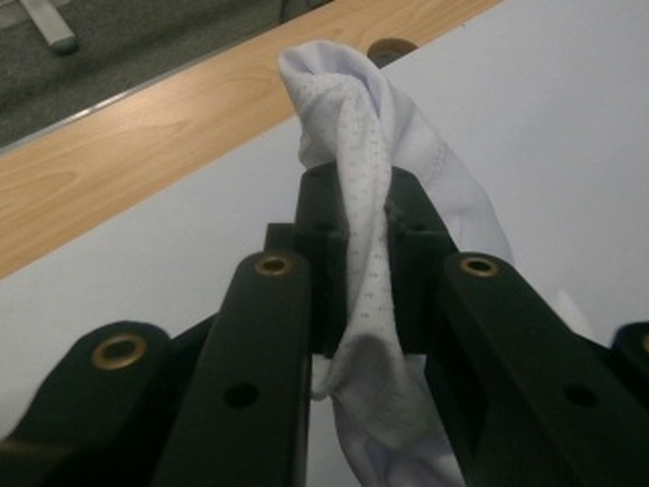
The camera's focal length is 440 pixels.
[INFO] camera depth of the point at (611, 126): 32 centimetres
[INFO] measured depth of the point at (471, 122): 31 centimetres
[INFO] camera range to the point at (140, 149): 30 centimetres
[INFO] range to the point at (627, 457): 5 centimetres
